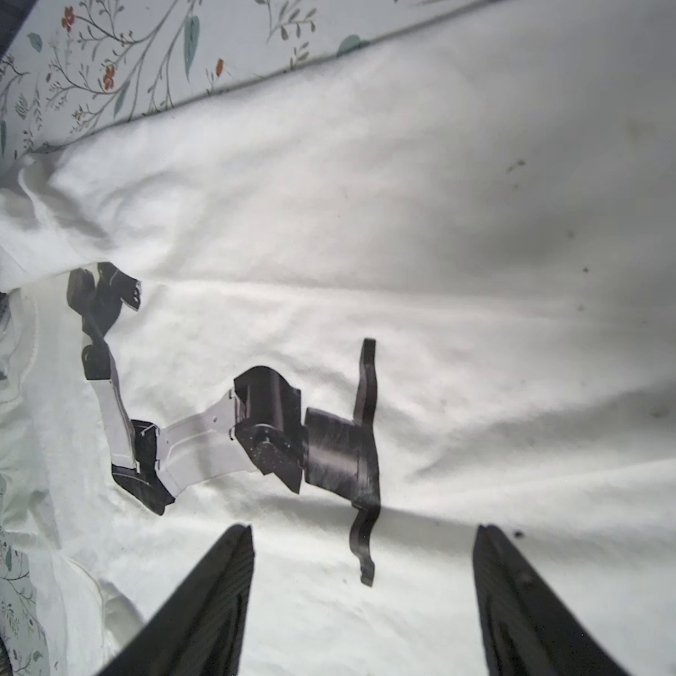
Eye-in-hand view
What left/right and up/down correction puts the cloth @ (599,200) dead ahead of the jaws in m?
Right: 0.081 m; up: 0.066 m
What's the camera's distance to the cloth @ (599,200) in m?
Roughly 0.127 m
